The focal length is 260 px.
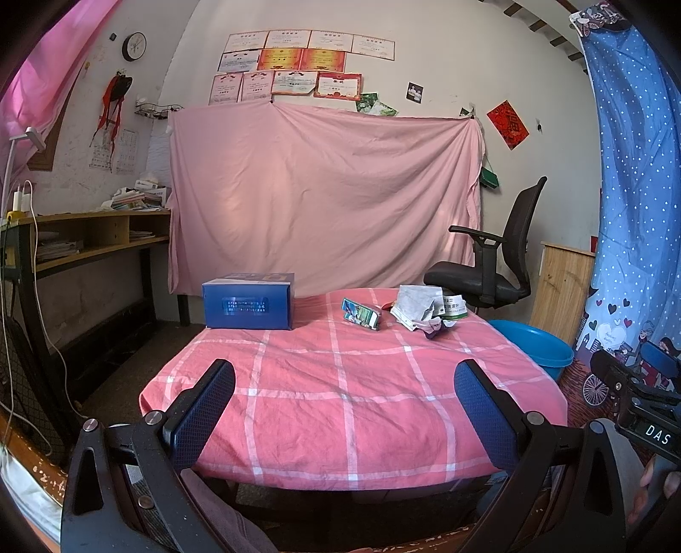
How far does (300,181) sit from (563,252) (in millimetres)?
1296

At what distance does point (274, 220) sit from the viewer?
1335 mm

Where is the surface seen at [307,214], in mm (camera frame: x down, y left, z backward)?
(-393, 182, -1352)

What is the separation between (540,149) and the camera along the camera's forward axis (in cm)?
137.7

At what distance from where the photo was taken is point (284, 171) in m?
1.281

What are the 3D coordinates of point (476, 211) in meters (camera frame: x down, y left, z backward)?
(-0.459, -0.809, -1.371)

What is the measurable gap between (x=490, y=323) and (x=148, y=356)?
1.517 metres

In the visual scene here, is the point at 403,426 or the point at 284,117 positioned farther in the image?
the point at 284,117

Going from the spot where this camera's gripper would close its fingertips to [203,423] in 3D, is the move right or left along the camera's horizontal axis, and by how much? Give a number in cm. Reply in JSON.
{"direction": "left", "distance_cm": 4.9}

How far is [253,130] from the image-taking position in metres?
1.195

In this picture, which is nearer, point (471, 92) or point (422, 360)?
point (422, 360)

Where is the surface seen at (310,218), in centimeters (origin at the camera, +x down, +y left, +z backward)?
(-37.0, 16.6, -135.9)

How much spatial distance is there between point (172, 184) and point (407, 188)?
1321mm

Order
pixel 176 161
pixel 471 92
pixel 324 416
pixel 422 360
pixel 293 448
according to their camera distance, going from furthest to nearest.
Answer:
pixel 471 92, pixel 176 161, pixel 422 360, pixel 324 416, pixel 293 448

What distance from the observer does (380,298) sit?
23.00 inches

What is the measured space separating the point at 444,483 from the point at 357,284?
126.2cm

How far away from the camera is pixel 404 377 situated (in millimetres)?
307

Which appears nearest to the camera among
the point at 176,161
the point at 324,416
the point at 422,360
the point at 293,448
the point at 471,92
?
the point at 293,448

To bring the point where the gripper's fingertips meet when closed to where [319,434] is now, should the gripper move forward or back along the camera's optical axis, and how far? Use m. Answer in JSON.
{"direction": "forward", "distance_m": 0.094}

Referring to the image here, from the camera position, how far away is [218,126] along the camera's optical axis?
44.94 inches

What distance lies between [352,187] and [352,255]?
0.376 meters

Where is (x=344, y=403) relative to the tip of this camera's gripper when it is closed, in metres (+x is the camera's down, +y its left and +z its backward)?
(0.086, -0.003, -0.124)

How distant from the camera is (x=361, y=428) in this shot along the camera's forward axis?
230 mm

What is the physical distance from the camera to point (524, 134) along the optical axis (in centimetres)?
134.5

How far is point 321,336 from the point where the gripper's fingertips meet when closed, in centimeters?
26.9

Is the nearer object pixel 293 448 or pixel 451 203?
pixel 293 448

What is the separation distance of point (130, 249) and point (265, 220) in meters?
0.722
